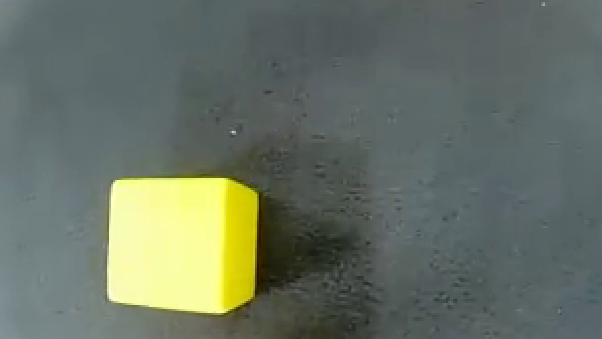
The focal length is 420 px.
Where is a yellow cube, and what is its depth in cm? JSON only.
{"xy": [179, 232], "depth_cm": 8.7}
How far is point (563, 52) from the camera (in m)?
0.107
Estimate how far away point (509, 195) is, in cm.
10.8
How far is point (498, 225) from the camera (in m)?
0.108
